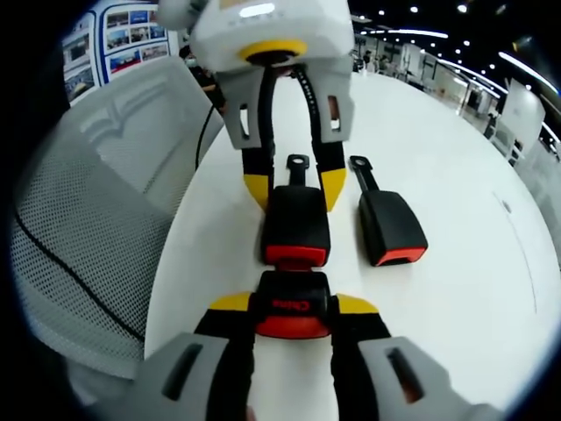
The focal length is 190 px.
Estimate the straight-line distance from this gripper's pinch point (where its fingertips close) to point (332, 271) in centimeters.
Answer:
4.1

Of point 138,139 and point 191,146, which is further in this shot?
point 191,146

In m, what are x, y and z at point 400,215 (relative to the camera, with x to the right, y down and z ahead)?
(0.100, 0.001, 0.142)

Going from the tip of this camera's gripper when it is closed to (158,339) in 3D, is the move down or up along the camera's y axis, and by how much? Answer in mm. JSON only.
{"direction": "down", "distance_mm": 45}

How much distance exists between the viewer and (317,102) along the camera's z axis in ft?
0.36

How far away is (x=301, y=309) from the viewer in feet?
0.33

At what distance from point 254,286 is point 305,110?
0.38 meters

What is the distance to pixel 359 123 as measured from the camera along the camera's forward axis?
326 mm

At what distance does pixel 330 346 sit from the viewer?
106 millimetres

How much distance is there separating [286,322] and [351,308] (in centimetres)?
4.0

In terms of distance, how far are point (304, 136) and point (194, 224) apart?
214 mm

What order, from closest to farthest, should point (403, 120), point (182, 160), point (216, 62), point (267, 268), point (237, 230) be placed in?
point (216, 62), point (267, 268), point (237, 230), point (182, 160), point (403, 120)

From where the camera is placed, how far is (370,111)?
1.252 feet

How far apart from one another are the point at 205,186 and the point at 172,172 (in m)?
0.10

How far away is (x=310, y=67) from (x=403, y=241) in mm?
143

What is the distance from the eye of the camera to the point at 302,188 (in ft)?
0.56

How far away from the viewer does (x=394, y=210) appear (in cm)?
14.7

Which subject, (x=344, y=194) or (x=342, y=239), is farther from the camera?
(x=344, y=194)

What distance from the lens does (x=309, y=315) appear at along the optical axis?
0.326 ft

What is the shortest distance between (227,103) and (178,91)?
9.66 inches

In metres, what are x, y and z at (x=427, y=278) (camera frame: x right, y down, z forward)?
(0.133, 0.061, 0.131)

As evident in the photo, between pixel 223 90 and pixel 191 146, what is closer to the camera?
pixel 223 90

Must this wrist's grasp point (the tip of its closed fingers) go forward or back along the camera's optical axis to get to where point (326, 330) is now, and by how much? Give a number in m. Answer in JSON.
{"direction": "back", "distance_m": 0.028}

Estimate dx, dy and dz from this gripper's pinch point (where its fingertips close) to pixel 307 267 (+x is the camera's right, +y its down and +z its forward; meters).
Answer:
(0.011, -0.022, 0.008)

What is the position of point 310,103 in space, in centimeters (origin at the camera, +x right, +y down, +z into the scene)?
(1.7, -7.9, 11.5)

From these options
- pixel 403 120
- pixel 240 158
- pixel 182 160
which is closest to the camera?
pixel 240 158

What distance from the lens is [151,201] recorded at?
0.693ft
